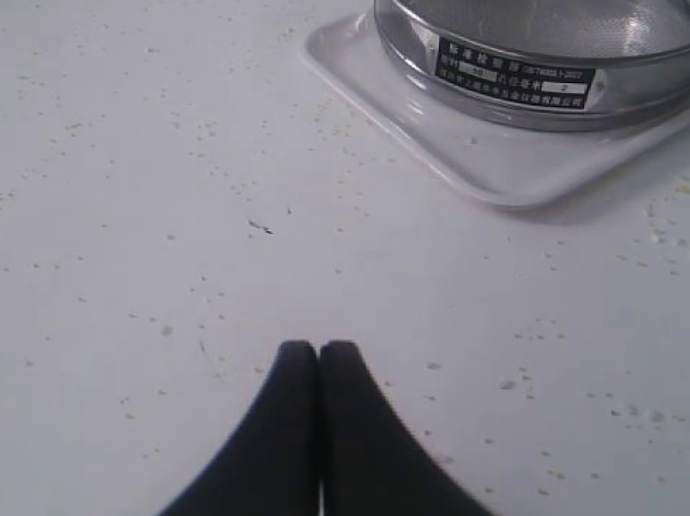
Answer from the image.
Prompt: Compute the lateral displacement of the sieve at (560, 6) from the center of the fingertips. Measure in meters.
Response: Right by 0.154 m.

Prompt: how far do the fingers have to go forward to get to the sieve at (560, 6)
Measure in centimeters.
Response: 34.5 cm.

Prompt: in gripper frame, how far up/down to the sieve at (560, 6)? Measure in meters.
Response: Up by 0.037 m.

